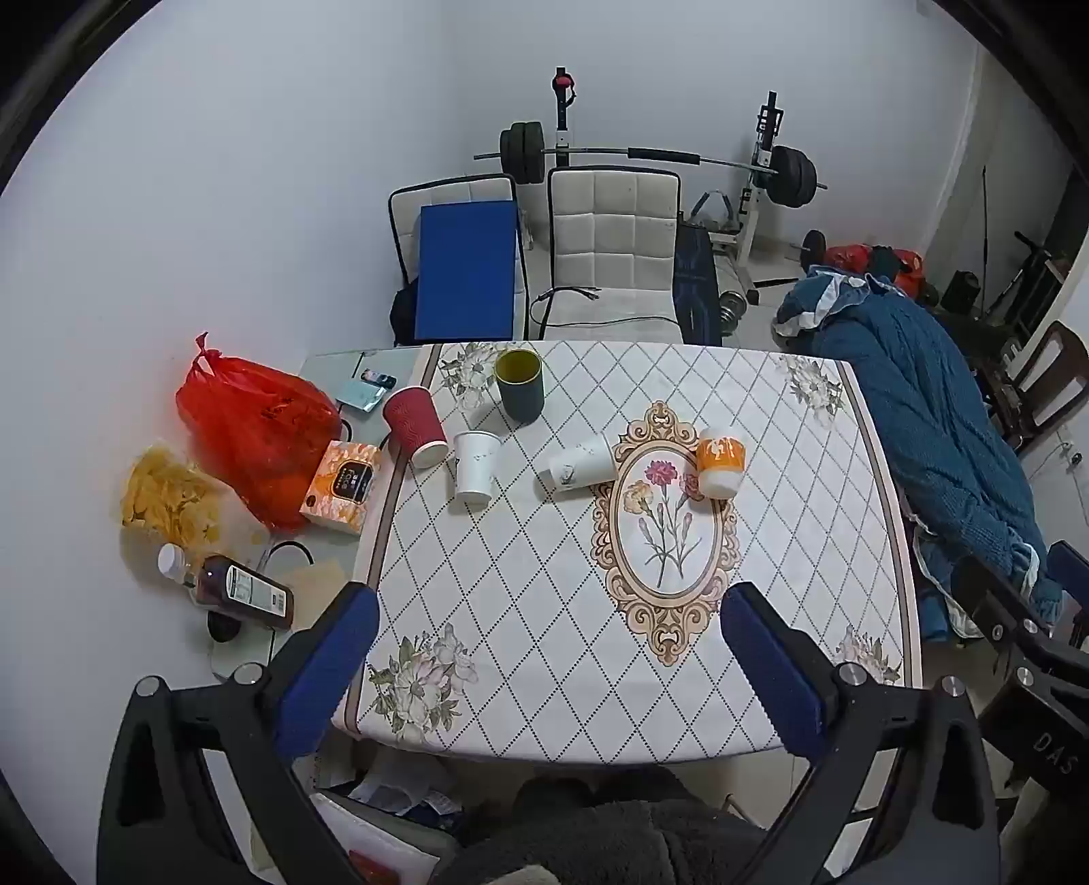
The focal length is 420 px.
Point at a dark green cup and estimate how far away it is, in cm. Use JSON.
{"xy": [519, 385], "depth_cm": 60.4}
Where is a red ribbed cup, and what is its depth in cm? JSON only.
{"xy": [416, 426], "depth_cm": 61.8}
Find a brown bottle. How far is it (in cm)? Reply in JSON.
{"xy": [235, 589], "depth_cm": 40.6}
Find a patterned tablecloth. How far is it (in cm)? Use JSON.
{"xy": [531, 613], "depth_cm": 52.3}
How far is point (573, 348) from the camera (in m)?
0.762
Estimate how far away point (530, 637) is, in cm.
50.7
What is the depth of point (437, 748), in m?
0.433
